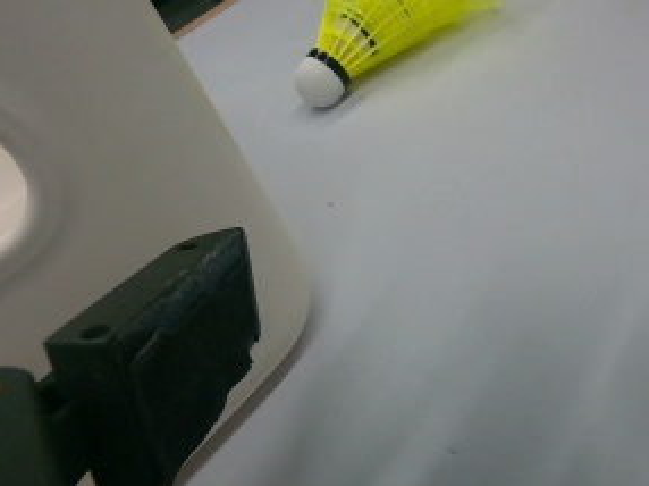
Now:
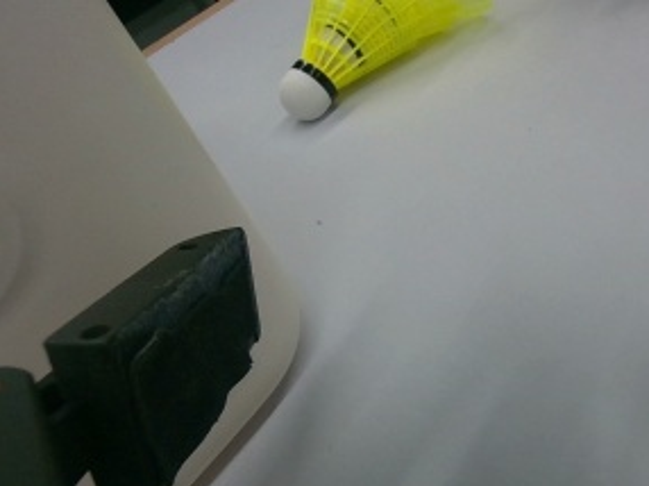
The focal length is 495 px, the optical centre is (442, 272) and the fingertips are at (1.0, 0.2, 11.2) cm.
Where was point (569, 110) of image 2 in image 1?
[575, 102]
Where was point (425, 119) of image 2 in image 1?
[435, 107]
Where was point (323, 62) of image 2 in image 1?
[337, 51]
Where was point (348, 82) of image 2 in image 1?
[361, 71]
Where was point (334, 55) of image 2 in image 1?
[348, 44]
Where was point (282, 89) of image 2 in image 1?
[298, 77]
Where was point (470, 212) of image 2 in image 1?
[476, 198]
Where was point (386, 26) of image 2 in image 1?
[399, 16]
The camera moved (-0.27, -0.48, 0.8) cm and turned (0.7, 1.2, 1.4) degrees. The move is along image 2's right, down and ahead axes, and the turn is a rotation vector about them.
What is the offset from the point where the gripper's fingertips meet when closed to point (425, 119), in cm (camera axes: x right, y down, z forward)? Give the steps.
Match in image 1: (435, 107)
Lens distortion: small
Without the rotation = (435, 107) rotated by (-0.7, -1.2, -1.4) degrees = (421, 114)
Parallax in y = 114 - 119 = -5 px, too small to triangulate
Depth ~ 24.0 cm
Right of the camera = (x - centre x) * depth / focal length = (425 - 442) * 24.0 / 495 = -0.8 cm
Down from the camera = (y - centre y) * depth / focal length = (119 - 272) * 24.0 / 495 = -7.4 cm
Offset = (right, down, depth) - fingertips = (-0.8, -7.4, 24.0) - (1.0, 0.2, 11.2) = (-1.8, -7.6, 12.8) cm
Between the fingers? no
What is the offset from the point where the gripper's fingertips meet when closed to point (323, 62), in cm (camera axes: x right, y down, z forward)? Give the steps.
Match in image 1: (337, 51)
Lens distortion: small
Without the rotation = (337, 51) rotated by (-0.7, -1.2, -1.4) degrees = (321, 60)
Parallax in x = 321 - 323 = -2 px, too small to triangulate
Depth ~ 25.1 cm
Right of the camera ~ -6.1 cm
Down from the camera ~ -10.8 cm
Offset = (right, down, depth) - fingertips = (-6.1, -10.8, 25.1) - (1.0, 0.2, 11.2) = (-7.1, -11.0, 13.9) cm
Between the fingers? no
